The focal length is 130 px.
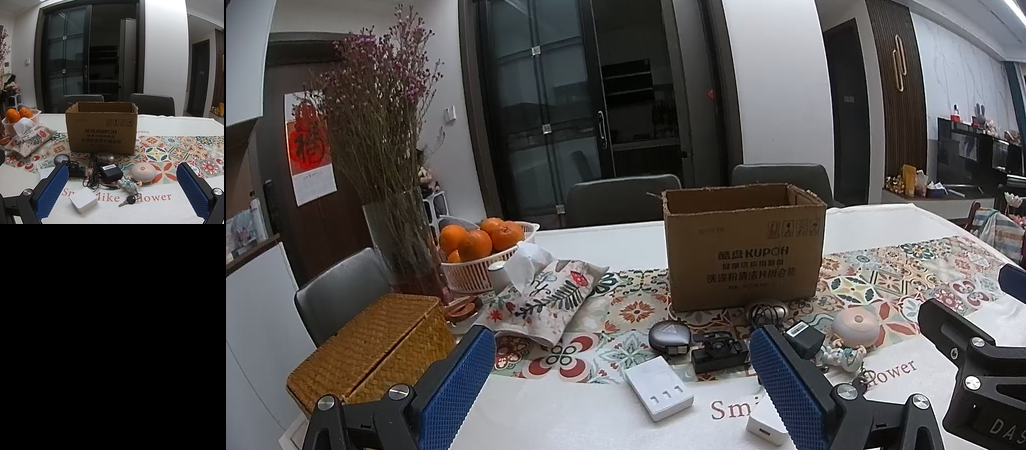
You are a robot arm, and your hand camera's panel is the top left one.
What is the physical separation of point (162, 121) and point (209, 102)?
248.1 centimetres

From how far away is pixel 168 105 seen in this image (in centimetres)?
96.0

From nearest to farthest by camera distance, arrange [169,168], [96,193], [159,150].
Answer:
[96,193], [169,168], [159,150]

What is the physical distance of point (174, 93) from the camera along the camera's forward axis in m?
1.563

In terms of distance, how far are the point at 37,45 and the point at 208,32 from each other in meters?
3.460

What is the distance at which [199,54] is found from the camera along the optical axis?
8.916 feet

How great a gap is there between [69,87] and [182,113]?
1.625 m

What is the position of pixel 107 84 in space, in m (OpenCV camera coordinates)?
(-0.126, -0.760, 3.525)

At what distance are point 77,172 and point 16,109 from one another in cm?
191.1

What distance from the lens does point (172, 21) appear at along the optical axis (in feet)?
4.181

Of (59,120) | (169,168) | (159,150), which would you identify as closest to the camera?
(169,168)

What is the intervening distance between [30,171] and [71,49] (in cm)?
170.0

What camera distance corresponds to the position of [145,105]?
0.994m

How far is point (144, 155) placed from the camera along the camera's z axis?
423 mm

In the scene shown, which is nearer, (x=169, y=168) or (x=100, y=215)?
(x=100, y=215)

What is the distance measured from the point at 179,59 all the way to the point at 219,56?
1.534m

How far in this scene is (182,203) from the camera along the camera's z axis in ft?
0.711

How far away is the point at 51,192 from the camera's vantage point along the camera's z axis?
0.073m

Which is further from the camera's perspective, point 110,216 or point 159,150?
point 159,150

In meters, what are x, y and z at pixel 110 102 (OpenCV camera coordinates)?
(-0.007, -0.036, 0.520)

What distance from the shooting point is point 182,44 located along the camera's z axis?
1.356 metres

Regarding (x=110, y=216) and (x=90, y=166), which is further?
(x=90, y=166)

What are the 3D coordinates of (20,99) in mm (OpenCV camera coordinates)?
(-1472, -236, 1722)
